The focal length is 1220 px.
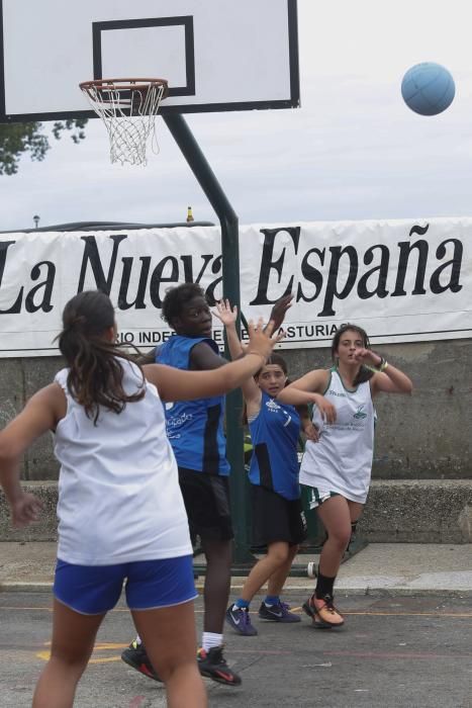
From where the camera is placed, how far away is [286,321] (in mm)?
11094

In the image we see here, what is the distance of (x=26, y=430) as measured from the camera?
13.5 ft

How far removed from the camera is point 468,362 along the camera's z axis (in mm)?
10797

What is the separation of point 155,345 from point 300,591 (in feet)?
11.1

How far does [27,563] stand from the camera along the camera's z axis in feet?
32.6

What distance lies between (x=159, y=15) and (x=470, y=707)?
5542 millimetres

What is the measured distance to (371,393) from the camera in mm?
7508

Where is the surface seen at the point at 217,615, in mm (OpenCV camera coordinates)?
(-91, 1306, 6098)

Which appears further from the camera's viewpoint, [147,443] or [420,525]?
[420,525]

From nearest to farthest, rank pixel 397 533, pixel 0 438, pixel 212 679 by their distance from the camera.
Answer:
pixel 0 438, pixel 212 679, pixel 397 533

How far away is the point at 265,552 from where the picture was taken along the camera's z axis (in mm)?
9648

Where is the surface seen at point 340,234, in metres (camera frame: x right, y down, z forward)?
(0.94, -1.09, 11.07)

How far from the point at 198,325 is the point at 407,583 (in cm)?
334

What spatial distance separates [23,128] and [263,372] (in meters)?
27.2

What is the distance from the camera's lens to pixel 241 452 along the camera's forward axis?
9180 mm

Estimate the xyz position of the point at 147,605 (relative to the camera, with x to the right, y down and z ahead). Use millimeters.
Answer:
(-298, 843, 4094)

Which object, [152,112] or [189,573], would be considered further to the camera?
[152,112]

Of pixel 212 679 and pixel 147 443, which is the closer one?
pixel 147 443

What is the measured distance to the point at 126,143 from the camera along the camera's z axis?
28.3ft

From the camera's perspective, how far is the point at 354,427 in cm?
734

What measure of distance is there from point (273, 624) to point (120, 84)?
157 inches

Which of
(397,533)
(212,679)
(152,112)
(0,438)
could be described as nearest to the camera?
(0,438)

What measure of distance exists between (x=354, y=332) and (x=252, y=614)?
2.04 m
